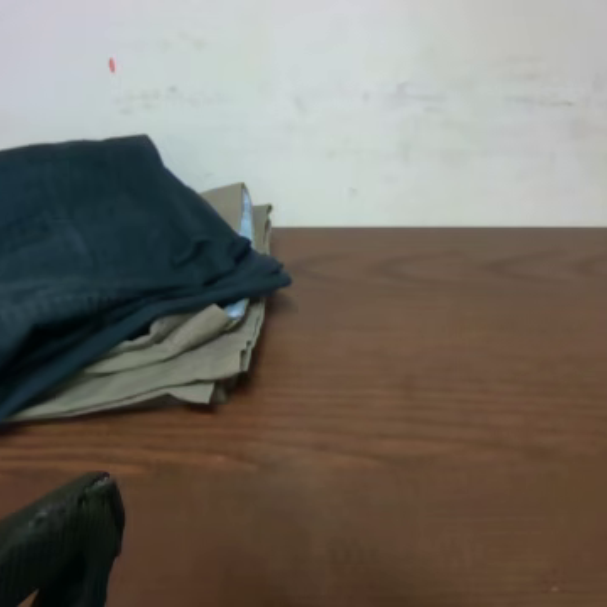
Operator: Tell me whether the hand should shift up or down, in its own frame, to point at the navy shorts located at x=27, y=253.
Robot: Down
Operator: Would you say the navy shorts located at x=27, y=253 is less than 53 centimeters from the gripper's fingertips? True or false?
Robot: True
